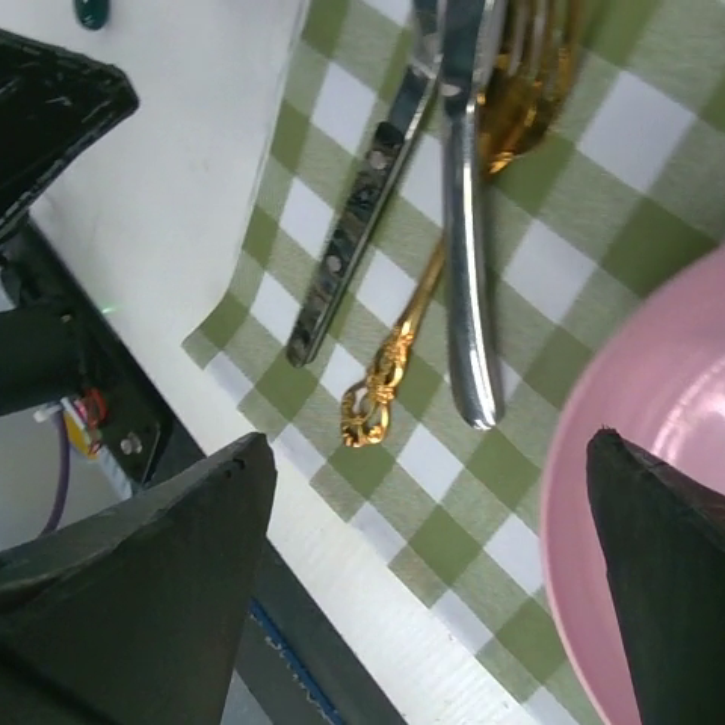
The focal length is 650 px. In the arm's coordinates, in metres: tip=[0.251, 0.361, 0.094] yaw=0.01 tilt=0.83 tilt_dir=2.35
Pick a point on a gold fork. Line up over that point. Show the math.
Gold fork: at (533, 76)
Spot straight below the gripper: (582, 362)
Gap right in the picture ≈ -0.019 m
Gap up in the picture ≈ 0.085 m
Picture right, in the arm's axes = (cos(yaw), sin(yaw)) = (cos(0.01), sin(0.01)) = (1.000, 0.010)
Picture up, in the arm's axes = (-sin(yaw), cos(yaw)) = (-0.010, 1.000)
Move = gap right * picture right + gap up * picture up = -0.019 * (1.000, 0.010) + 0.085 * (-0.010, 1.000) = (-0.020, 0.085) m
New position = tip + move = (0.251, 0.361) + (-0.020, 0.085) = (0.231, 0.446) m
Distance to move = sqrt((-0.020)^2 + 0.085^2) = 0.087 m
Lined up before moving (within 0.02 m)? 0.087 >= 0.02, so no
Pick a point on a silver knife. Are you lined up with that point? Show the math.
Silver knife: at (396, 132)
Spot straight below the gripper: (582, 362)
Gap right in the picture ≈ -0.067 m
Gap up in the picture ≈ 0.071 m
Picture right, in the arm's axes = (cos(yaw), sin(yaw)) = (cos(0.01), sin(0.01)) = (1.000, 0.010)
Picture up, in the arm's axes = (-sin(yaw), cos(yaw)) = (-0.010, 1.000)
Move = gap right * picture right + gap up * picture up = -0.067 * (1.000, 0.010) + 0.071 * (-0.010, 1.000) = (-0.068, 0.070) m
New position = tip + move = (0.251, 0.361) + (-0.068, 0.070) = (0.183, 0.431) m
Distance to move = sqrt((-0.068)^2 + 0.070^2) = 0.098 m
Lined up (within 0.02 m)? 0.098 >= 0.02, so no
